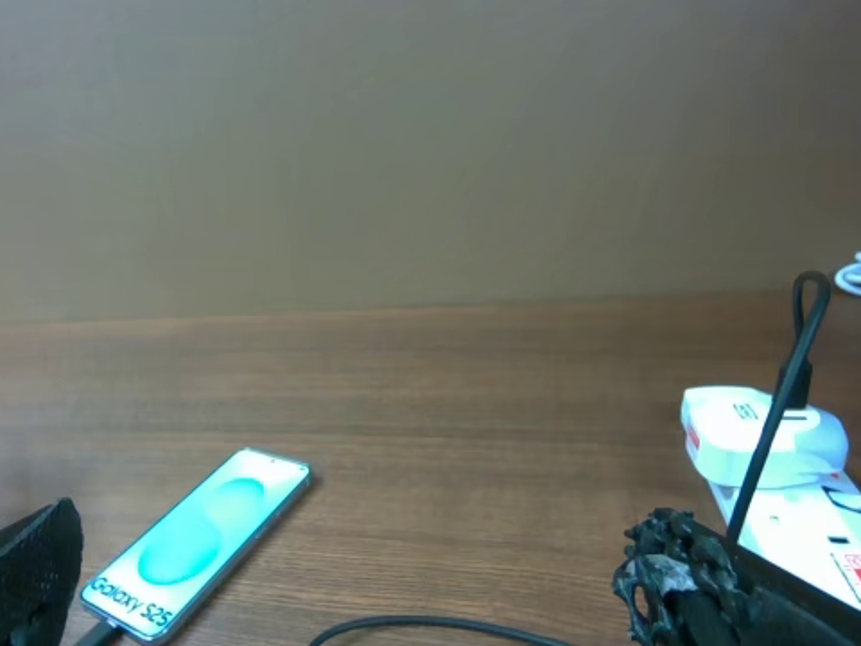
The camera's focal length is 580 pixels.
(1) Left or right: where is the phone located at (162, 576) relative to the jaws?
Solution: Left
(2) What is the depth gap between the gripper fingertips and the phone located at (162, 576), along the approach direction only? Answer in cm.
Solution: 16.4 centimeters
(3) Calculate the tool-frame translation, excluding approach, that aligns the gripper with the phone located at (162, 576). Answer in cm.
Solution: Left: 11.3 centimeters, then down: 19.5 centimeters
